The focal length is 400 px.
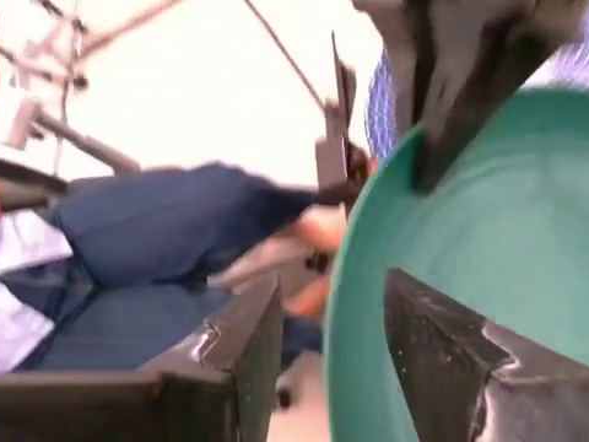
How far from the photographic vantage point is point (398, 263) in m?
0.162

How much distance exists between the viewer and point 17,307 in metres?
0.618

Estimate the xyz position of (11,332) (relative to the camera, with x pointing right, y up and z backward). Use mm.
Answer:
(-429, -169, -603)

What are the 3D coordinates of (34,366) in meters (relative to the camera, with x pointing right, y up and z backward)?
(-0.409, -0.229, -0.627)

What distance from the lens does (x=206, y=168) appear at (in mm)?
722

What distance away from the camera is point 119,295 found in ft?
2.253

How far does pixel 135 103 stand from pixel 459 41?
187.2 centimetres

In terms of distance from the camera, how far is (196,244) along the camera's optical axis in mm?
698

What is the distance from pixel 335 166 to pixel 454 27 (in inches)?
6.80

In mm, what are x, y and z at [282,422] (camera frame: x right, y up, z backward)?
(-31, -549, -1086)

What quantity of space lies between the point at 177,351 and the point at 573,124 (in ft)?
0.627

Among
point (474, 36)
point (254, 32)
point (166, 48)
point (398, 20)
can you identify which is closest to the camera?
point (474, 36)

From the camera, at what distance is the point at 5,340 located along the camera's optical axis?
1.954 ft

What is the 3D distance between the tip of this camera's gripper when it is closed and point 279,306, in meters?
0.027

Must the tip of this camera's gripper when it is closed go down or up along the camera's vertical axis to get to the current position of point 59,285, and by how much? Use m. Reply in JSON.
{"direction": "down", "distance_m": 0.089}

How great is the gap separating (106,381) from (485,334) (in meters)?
0.058

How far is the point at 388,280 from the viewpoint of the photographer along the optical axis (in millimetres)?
98

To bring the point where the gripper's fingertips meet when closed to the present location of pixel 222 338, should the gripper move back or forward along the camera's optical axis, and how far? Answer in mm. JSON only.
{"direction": "back", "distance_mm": 43}

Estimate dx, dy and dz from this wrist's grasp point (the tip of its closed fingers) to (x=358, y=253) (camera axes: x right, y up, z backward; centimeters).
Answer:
(1.3, 0.6, -3.7)

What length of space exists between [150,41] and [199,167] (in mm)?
1416

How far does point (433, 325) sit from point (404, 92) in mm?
117

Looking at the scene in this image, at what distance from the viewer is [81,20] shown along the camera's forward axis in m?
2.233

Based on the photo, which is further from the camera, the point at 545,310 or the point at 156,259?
the point at 156,259

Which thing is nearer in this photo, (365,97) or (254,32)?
(365,97)

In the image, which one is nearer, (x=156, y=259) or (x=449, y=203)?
(x=449, y=203)

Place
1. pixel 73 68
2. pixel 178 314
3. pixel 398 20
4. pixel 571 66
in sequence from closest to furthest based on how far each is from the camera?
1. pixel 398 20
2. pixel 571 66
3. pixel 178 314
4. pixel 73 68

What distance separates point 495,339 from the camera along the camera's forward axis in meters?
0.065
